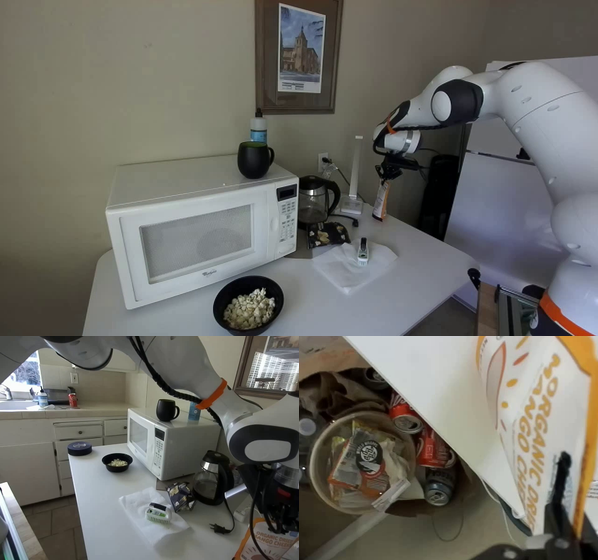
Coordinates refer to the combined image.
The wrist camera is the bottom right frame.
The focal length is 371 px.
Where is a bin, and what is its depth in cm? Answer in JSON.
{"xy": [408, 449], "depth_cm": 73.4}
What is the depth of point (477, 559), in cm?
11.7
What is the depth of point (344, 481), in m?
0.68
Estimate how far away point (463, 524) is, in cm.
82.1
